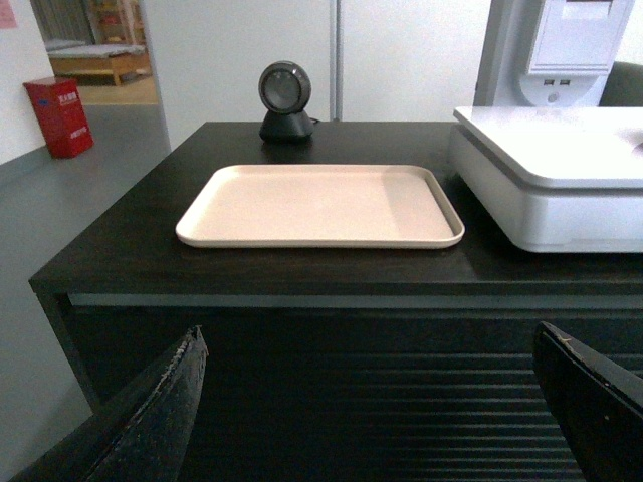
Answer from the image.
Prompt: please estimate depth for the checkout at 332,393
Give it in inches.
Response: 16.7 in

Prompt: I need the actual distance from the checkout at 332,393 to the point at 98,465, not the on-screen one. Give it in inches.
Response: 15.0 in

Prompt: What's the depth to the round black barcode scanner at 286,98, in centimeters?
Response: 70.9 cm

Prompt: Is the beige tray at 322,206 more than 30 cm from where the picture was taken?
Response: yes

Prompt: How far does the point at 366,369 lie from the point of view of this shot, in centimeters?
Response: 40.8 cm

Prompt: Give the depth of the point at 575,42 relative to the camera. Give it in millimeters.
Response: 574 mm

